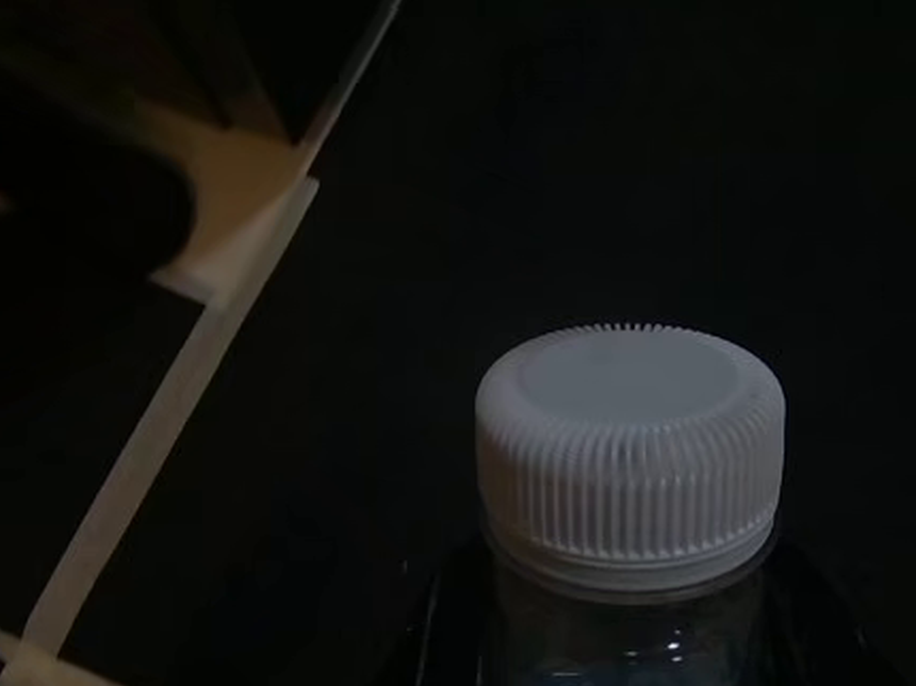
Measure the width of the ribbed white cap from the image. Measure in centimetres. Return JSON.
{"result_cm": 2.7}
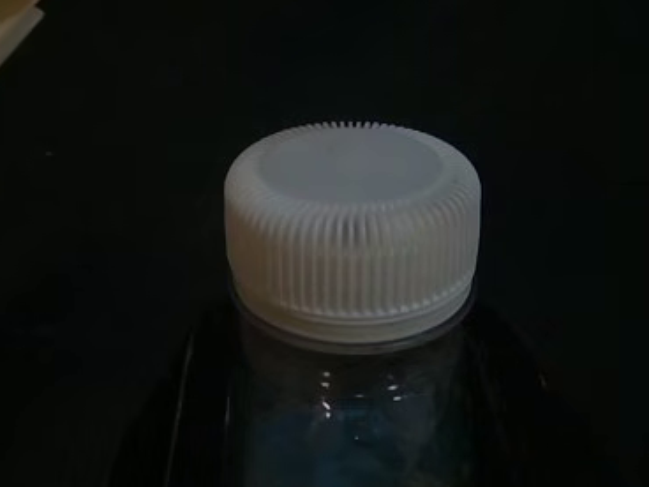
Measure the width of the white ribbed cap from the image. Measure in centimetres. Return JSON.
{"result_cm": 2.7}
